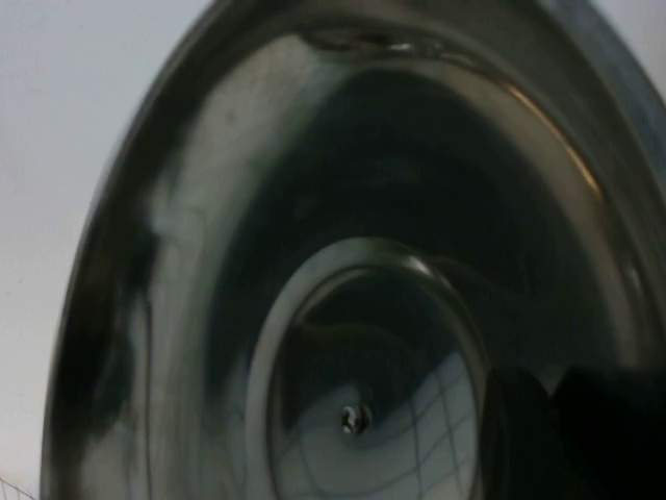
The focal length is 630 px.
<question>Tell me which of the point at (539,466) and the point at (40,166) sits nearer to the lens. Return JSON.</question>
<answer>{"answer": "point at (539,466)"}</answer>
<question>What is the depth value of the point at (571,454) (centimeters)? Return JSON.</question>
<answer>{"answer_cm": 8.2}</answer>
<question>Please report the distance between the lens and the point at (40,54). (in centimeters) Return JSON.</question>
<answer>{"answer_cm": 50.0}</answer>
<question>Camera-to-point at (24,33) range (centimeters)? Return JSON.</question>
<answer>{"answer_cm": 48.3}</answer>
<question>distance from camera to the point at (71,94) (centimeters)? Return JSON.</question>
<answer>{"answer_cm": 53.2}</answer>
